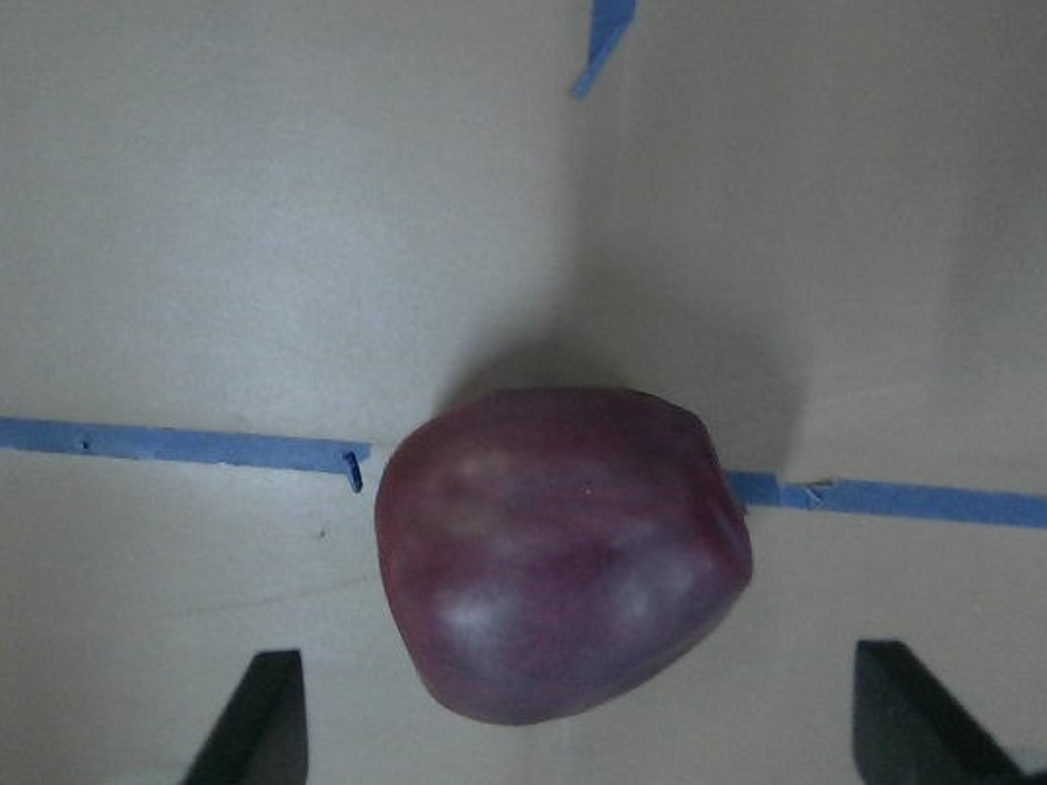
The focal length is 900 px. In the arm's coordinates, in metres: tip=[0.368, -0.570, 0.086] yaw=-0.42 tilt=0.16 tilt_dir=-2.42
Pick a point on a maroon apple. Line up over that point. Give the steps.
Maroon apple: at (566, 539)
Spot straight below the gripper: (573, 559)
Gap right in the picture ≈ -0.001 m
Gap up in the picture ≈ 0.005 m
Picture right, in the arm's axes = (cos(yaw), sin(yaw)) = (cos(-0.42), sin(-0.42)) = (0.913, -0.408)
Picture up, in the arm's axes = (-sin(yaw), cos(yaw)) = (0.408, 0.913)
Move = gap right * picture right + gap up * picture up = -0.001 * (0.913, -0.408) + 0.005 * (0.408, 0.913) = (0.001, 0.005) m
Goal = tip + move = (0.368, -0.570) + (0.001, 0.005) = (0.369, -0.565) m
Distance to move = sqrt(0.001^2 + 0.005^2) = 0.005 m
Already lined up (within 0.02 m)? 0.005 < 0.02, so yes
